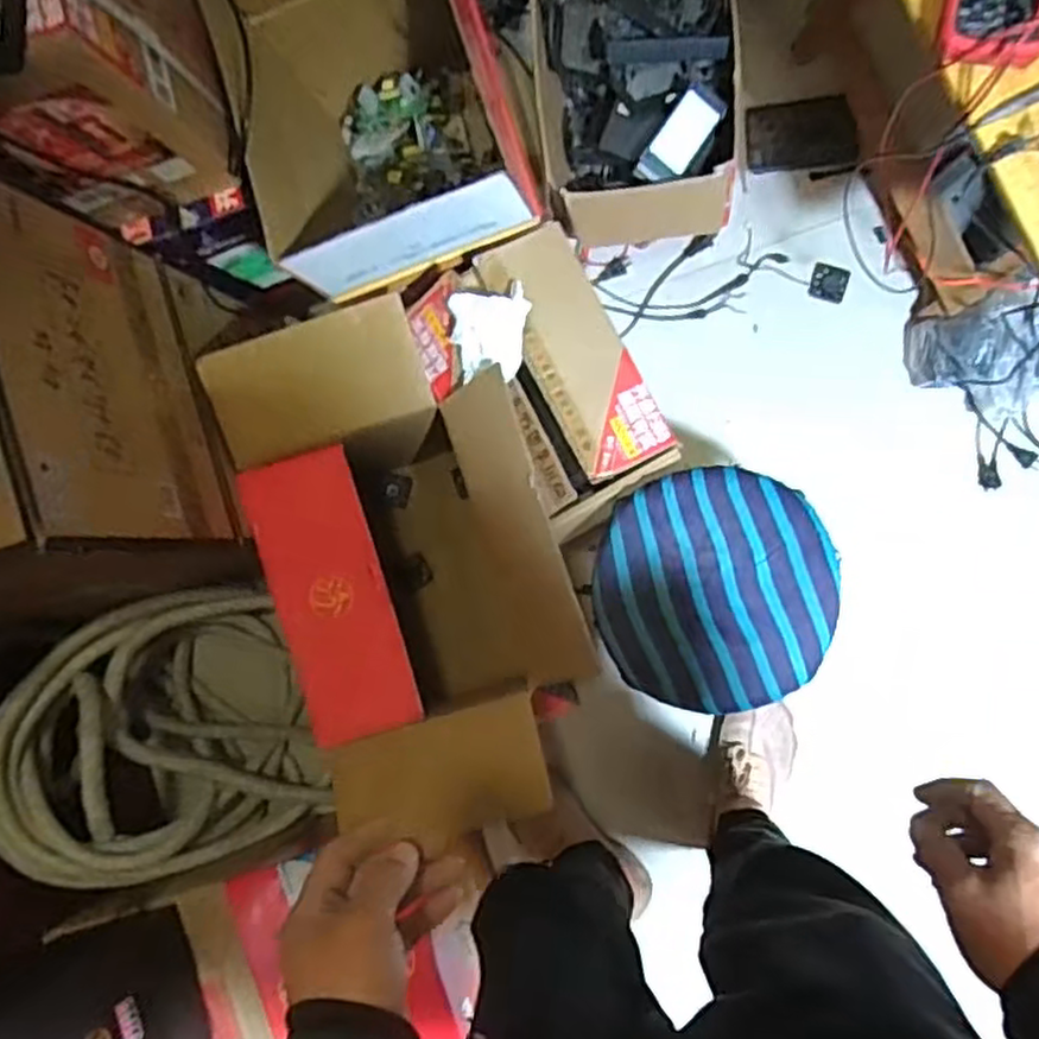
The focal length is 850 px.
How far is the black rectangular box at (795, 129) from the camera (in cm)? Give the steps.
Edge pixels: (745, 133), (857, 133)
Real size ≈ 16.5 cm
Apparent size = 857 - 745 = 112 px
Distance = focal length * real size / apparent size = 850 * 16.5 / 112 = 125.2 cm
